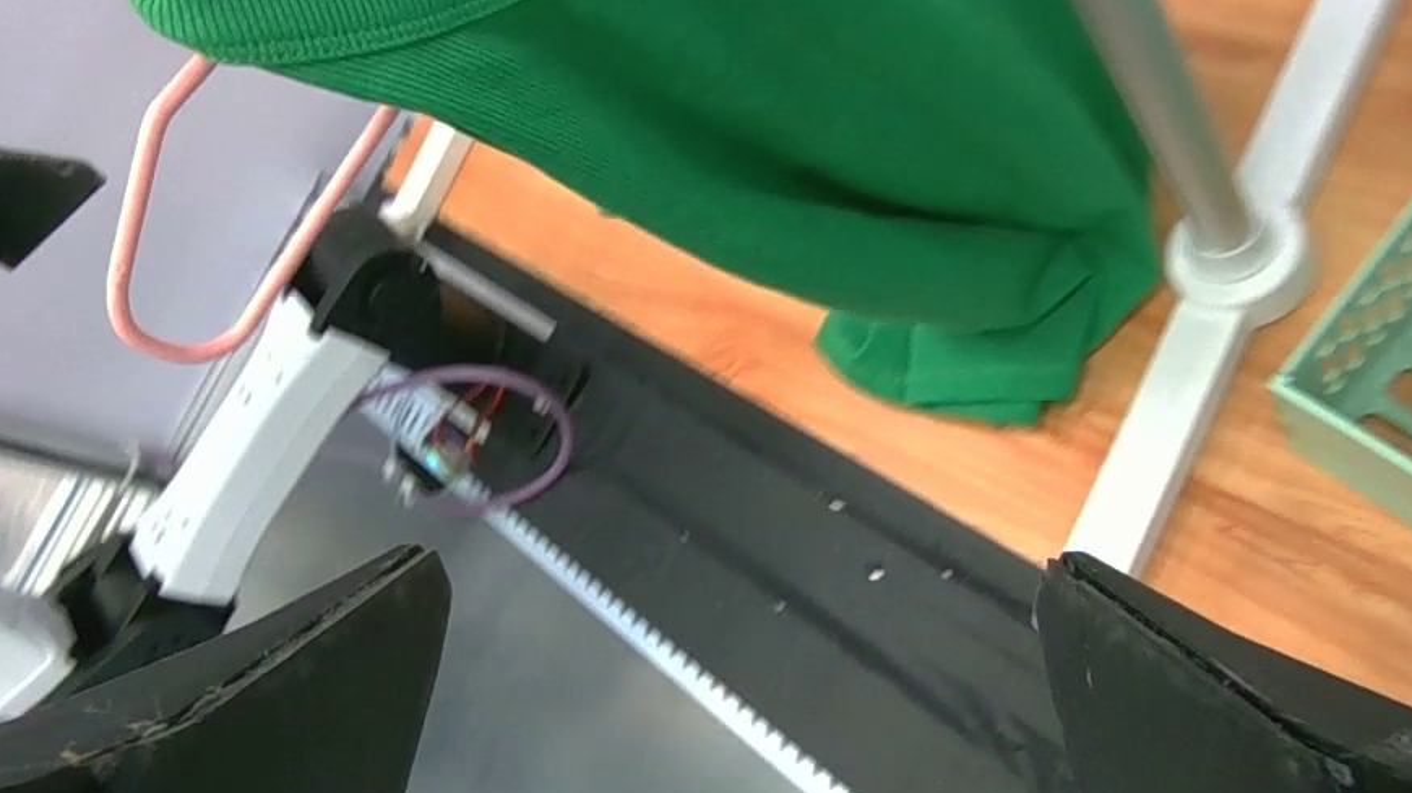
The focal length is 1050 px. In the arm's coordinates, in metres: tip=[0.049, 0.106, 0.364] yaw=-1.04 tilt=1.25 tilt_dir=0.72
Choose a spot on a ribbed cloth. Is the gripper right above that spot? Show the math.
Ribbed cloth: at (755, 31)
Spot straight below the gripper: (1177, 690)
Gap right in the image ≈ -0.048 m
Gap up in the image ≈ 0.172 m
Image right, in the arm's axes = (cos(yaw), sin(yaw)) = (cos(-1.04), sin(-1.04)) = (0.506, -0.862)
Image up, in the arm's axes = (-sin(yaw), cos(yaw)) = (0.862, 0.506)
Move = gap right × image right + gap up × image up = -0.048 × (0.506, -0.862) + 0.172 × (0.862, 0.506) = (0.124, 0.128) m
Target = tip + move = (0.049, 0.106) + (0.124, 0.128) = (0.173, 0.234) m
Length of the move = √(0.124² + 0.128²) = 0.178 m
Lined up (within 0.02 m)? 0.178 ≥ 0.02, so no
